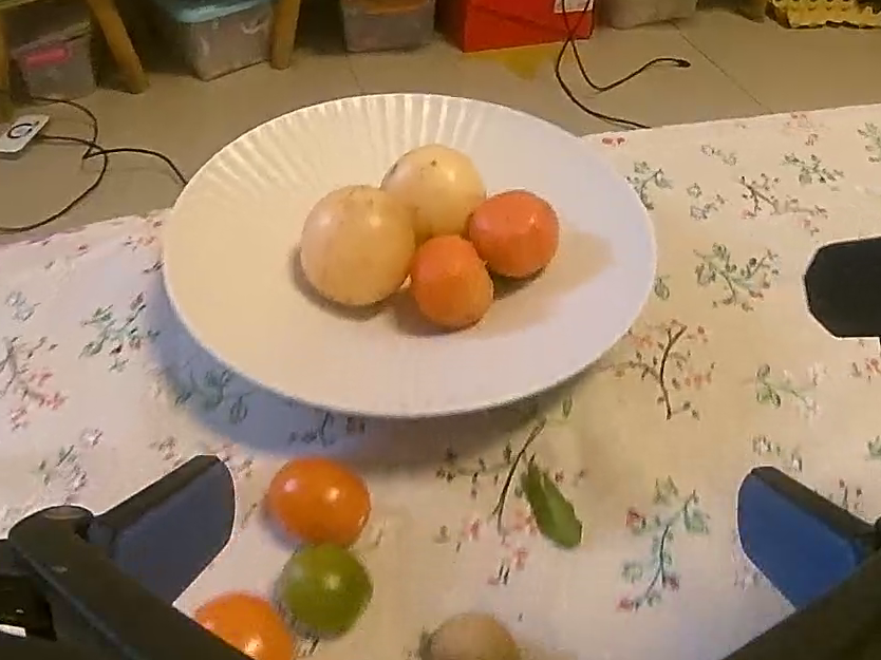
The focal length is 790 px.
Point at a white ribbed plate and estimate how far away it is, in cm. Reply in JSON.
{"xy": [236, 293], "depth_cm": 31.4}
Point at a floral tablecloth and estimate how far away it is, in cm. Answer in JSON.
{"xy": [827, 430], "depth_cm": 30.8}
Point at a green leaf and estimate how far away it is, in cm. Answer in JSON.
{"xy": [553, 510], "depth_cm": 28.0}
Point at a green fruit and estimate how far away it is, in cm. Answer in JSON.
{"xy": [326, 587], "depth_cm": 23.3}
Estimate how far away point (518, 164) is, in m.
0.389
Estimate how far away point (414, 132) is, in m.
0.401
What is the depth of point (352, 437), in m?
0.301
